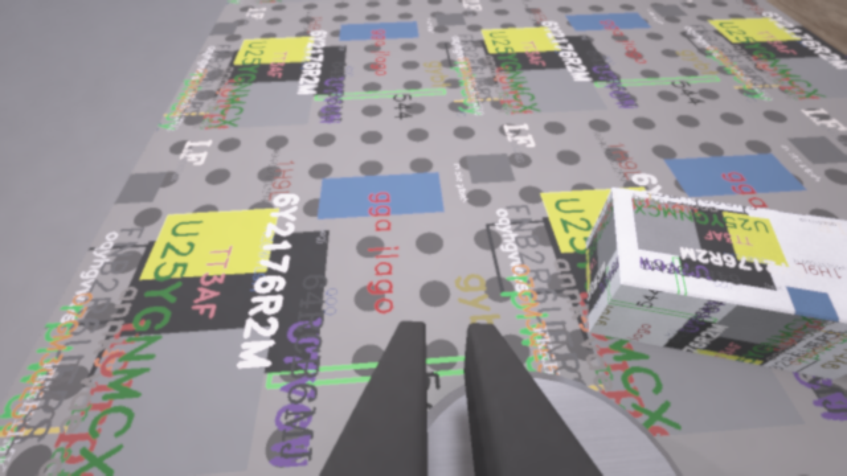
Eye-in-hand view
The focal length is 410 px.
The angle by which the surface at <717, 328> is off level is 90°.
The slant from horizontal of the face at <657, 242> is 0°.
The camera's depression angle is 51°.
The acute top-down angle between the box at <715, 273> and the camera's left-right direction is 13°.
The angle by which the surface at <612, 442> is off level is 0°.
